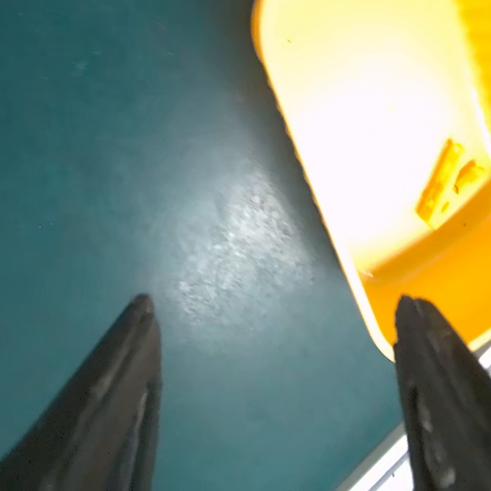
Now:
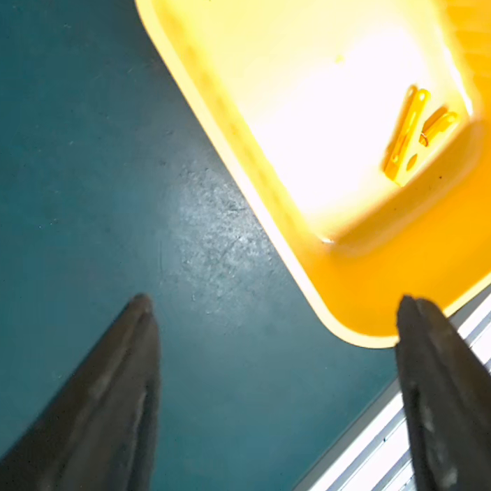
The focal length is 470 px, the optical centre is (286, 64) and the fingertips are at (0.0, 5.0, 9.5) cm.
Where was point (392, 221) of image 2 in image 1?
[422, 260]
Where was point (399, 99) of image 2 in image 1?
[436, 150]
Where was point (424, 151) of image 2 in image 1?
[455, 199]
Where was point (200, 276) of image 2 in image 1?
[250, 294]
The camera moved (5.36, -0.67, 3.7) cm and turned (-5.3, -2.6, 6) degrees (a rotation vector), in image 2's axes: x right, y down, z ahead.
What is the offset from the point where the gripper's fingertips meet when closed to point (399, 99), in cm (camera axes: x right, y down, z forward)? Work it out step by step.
In image 1: (436, 150)
Lens distortion: small
With the camera's turn undone = (436, 150) rotated by (5.3, 2.6, -6) degrees = (464, 90)
Parallax in x = 464 - 399 = 65 px
Pixels from centre = 464 - 286 = 178 px
Depth = (focal length * move right - pixels from centre * move ahead) / parallax = (470 * 5.36 - 178 * 3.7) / 65 = (2519.2 - 658.6) / 65 = 1860.6 / 65 = 28.6 cm
Right of the camera = (x - centre x) * depth / focal length = (399 - 286) * 28.6 / 470 = 6.9 cm
Down from the camera = (y - centre y) * depth / focal length = (99 - 64) * 28.6 / 470 = 2.1 cm
From the fingertips = (right, down, depth) - fingertips = (6.9, 2.1, 28.6) - (0.0, 5.0, 9.5) = (6.9, -2.9, 19.1) cm
Would the fingertips close on that exact spot? no
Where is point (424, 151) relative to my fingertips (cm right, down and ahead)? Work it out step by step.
In image 1: (455, 199)
Lens distortion: small
With the camera's turn undone = (455, 199) rotated by (5.3, 2.6, -6) degrees = (487, 136)
Parallax in x = 487 - 424 = 63 px
Pixels from centre = 487 - 286 = 201 px
Depth = (focal length * move right - pixels from centre * move ahead) / parallax = (470 * 5.36 - 201 * 3.7) / 63 = (2519.2 - 743.7) / 63 = 1775.5 / 63 = 28.2 cm
Right of the camera: about 8.3 cm
Down from the camera: about 4.9 cm
From the fingertips = (right, down, depth) - fingertips = (8.3, 4.9, 28.2) - (0.0, 5.0, 9.5) = (8.3, -0.1, 18.7) cm
Would the fingertips close on that exact spot? no
